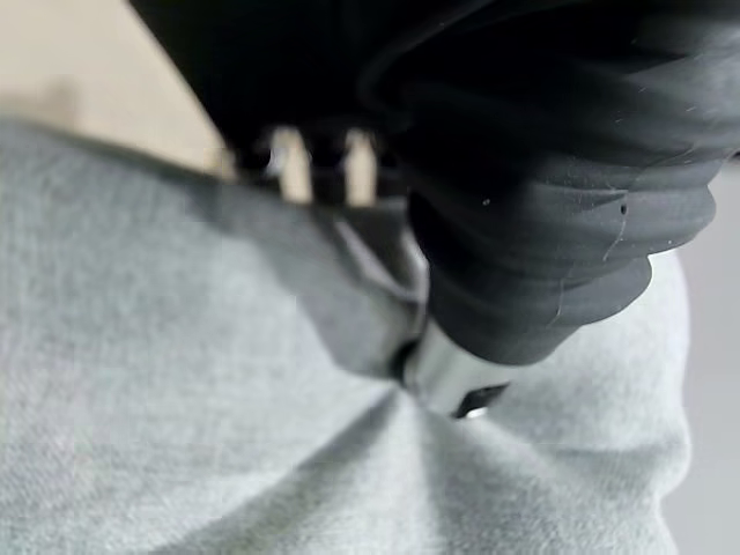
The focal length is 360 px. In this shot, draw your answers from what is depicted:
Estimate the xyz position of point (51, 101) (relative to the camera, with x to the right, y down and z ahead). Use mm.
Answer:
(-144, -87, 158)

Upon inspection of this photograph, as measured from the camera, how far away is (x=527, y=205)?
0.188ft

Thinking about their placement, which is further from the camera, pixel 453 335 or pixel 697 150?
pixel 453 335

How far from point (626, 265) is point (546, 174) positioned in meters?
0.025

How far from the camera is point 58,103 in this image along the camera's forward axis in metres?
0.158

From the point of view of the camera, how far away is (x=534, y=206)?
0.057 metres

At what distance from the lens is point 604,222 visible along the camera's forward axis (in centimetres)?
5.8

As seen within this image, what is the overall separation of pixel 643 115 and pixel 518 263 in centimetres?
2.6

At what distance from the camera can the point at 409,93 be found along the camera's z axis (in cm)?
6.4

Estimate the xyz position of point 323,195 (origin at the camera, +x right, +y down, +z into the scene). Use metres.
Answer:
(-0.017, -0.031, 0.110)

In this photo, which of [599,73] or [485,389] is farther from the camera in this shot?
[485,389]

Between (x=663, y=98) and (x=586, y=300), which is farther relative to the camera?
(x=586, y=300)

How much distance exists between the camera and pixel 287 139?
112 mm

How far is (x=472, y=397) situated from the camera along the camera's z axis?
83 mm

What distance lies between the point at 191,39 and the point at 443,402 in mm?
99

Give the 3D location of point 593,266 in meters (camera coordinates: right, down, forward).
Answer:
(0.037, -0.006, 0.063)

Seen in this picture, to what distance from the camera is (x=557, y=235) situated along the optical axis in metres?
0.059

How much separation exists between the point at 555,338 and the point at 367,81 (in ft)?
0.196

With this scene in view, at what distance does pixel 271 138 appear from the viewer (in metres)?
0.106

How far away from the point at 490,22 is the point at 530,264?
0.037 m
